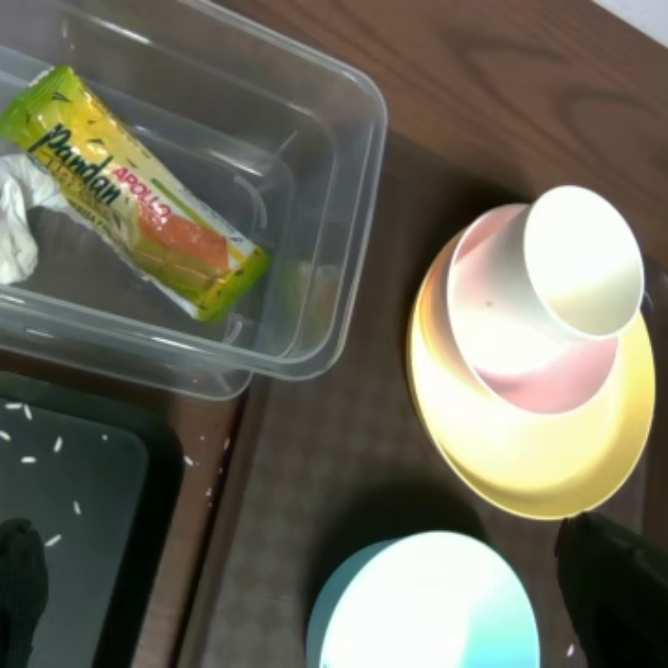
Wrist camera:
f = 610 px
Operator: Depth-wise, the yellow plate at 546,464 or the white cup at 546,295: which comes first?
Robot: the white cup
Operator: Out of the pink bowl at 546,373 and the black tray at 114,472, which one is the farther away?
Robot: the pink bowl
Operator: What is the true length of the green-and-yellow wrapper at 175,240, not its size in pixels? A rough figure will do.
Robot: 132 mm
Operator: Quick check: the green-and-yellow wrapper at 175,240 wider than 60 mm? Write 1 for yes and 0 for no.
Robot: 0
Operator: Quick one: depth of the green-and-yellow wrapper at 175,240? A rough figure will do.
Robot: 299 mm
